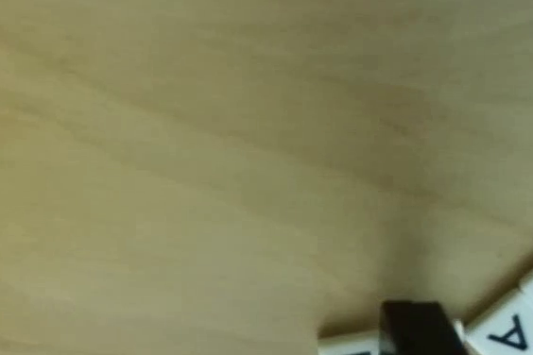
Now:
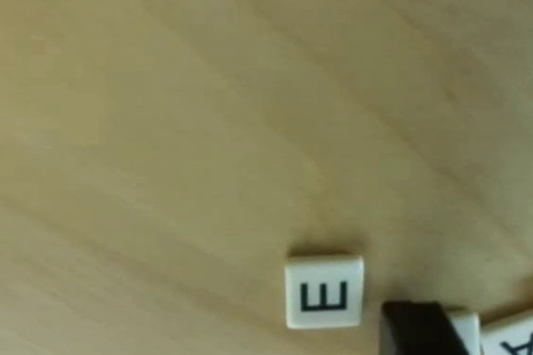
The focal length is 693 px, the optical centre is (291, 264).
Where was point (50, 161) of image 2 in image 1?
[87, 308]
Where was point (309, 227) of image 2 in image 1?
[324, 284]
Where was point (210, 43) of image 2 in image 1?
[174, 166]
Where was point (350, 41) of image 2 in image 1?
[289, 118]
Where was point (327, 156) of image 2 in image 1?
[312, 219]
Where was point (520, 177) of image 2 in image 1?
[497, 173]
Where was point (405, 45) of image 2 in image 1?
[340, 103]
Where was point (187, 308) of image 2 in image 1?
out of view
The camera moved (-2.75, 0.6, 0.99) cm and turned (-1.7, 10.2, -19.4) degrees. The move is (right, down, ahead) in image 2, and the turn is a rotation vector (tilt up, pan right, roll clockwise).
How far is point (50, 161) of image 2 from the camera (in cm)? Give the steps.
In image 1: (87, 308)
Lens distortion: small
Without the rotation = (87, 308) rotated by (1.7, -10.2, 19.4) degrees = (-54, 193)
Disparity in x = -54 - 50 = -104 px
Pixels from centre = -54 - 291 = -345 px
Depth = (focal length * move right - pixels from centre * move ahead) / disparity = (693 * (-2.75) - (-345) * 0.99) / (-104) = (-1905.75 - (-341.55)) / (-104) = -1564.2 / (-104) = 15.0 cm
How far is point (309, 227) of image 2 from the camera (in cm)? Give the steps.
In image 1: (324, 284)
Lens distortion: small
Without the rotation = (324, 284) rotated by (1.7, -10.2, 19.4) degrees = (197, 253)
Disparity in x = 197 - 309 = -112 px
Pixels from centre = 197 - 291 = -94 px
Depth = (focal length * move right - pixels from centre * move ahead) / disparity = (693 * (-2.75) - (-94) * 0.99) / (-112) = (-1905.75 - (-93.06)) / (-112) = -1812.69 / (-112) = 16.2 cm
